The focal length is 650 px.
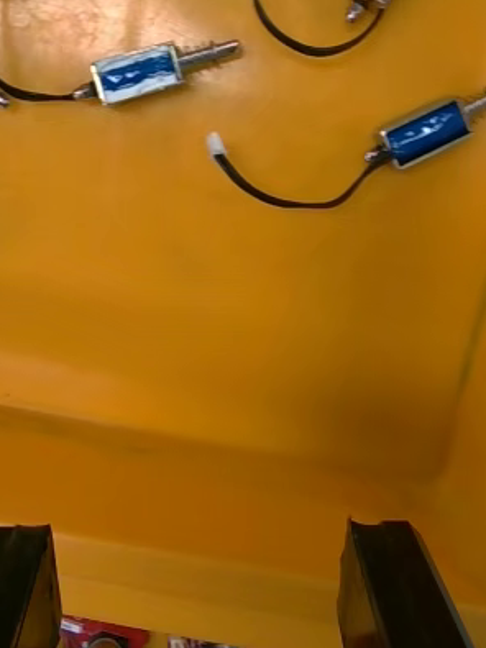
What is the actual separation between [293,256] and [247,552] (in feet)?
0.345

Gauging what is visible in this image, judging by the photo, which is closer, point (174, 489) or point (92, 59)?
point (92, 59)

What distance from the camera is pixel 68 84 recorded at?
0.741 feet

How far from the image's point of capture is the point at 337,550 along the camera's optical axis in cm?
23.2

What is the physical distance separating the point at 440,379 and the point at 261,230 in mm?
94

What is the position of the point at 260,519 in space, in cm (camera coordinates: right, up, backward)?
(0.6, -6.8, -23.9)

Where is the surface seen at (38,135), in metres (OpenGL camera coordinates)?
(-0.077, 0.071, -0.231)

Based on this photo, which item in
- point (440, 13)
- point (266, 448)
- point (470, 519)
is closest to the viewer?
point (440, 13)

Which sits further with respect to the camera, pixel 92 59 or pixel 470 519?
pixel 470 519

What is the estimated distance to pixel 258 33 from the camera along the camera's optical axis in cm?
22.2

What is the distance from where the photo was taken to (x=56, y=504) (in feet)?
0.729

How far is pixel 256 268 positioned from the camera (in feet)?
0.820

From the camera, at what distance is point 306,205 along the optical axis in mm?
239

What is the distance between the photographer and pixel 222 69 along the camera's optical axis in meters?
0.226

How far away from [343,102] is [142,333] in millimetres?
118

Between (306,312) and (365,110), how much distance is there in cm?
8.0

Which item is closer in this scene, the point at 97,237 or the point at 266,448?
the point at 97,237

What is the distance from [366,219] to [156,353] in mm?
98

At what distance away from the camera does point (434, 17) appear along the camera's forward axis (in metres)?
0.222

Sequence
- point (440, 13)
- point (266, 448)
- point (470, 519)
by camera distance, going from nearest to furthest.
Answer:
point (440, 13) < point (470, 519) < point (266, 448)

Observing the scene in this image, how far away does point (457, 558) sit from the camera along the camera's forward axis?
0.789 ft

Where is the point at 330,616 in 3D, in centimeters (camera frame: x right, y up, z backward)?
(2.8, -9.3, -22.1)

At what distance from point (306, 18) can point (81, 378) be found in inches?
6.43
